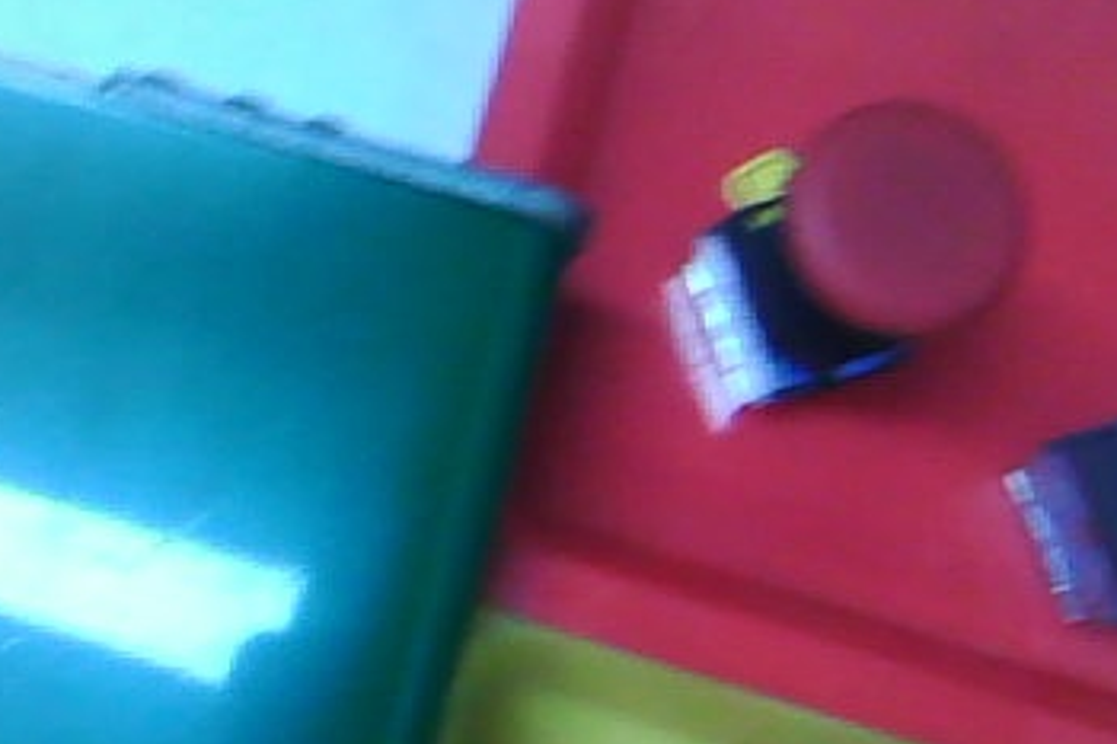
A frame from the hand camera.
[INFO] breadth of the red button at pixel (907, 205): 36 mm.
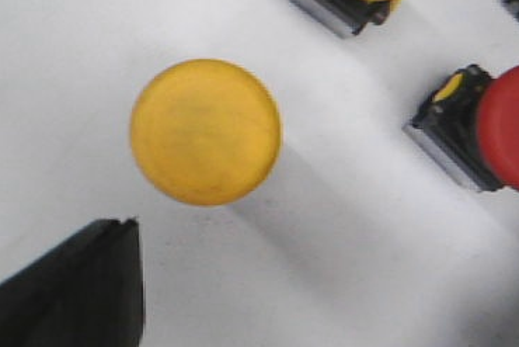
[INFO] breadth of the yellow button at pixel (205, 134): 37 mm.
